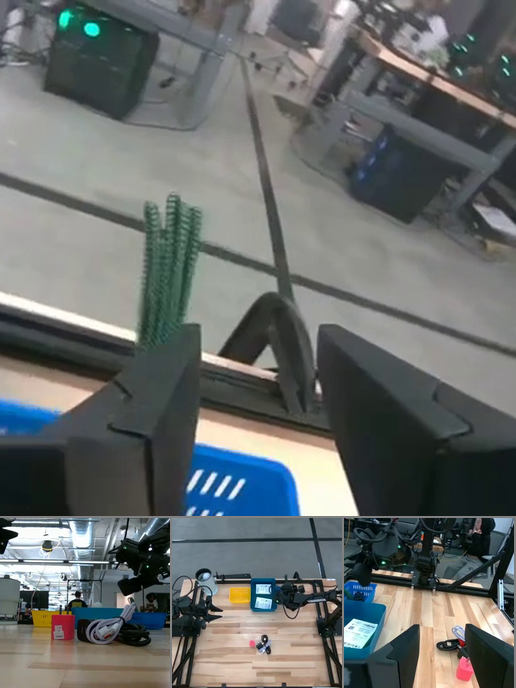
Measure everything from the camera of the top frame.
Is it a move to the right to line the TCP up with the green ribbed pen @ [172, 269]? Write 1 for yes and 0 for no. 0
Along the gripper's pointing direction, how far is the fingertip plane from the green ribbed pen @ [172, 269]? 2.6 in
